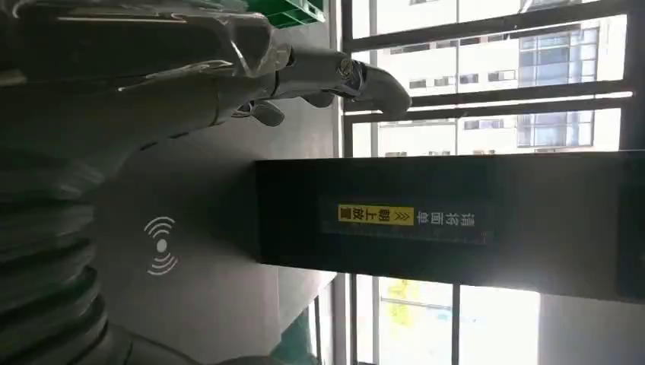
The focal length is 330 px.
Depth reading at the surface at [558, 258]? Reply in plain English. -> The depth of the surface at [558, 258] is 322 mm.
Point to a column. If it isn't there, say 'n/a'. -> [456, 220]
Guess how far the surface at [549, 185] is from the lens. Reply in plain English. -> The distance from the camera to the surface at [549, 185] is 320 mm.
